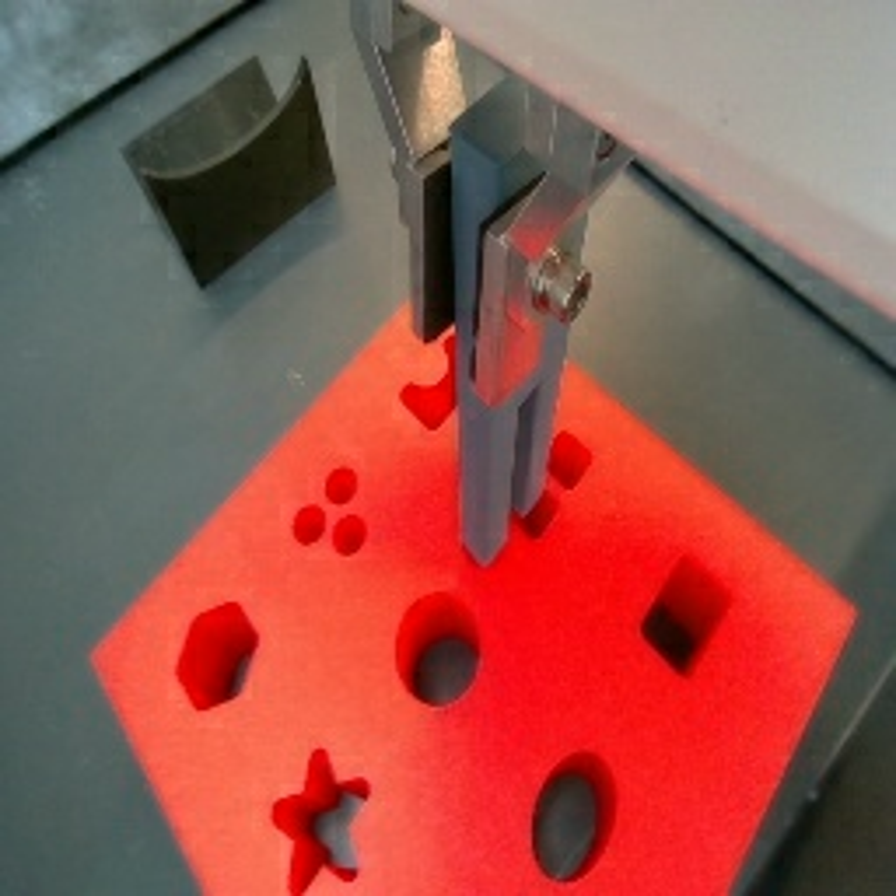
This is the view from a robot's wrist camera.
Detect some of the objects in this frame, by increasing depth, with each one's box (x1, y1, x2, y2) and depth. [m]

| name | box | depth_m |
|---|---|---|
| red shape sorting board | [94, 315, 854, 896] | 0.224 |
| dark curved block | [122, 60, 336, 284] | 0.362 |

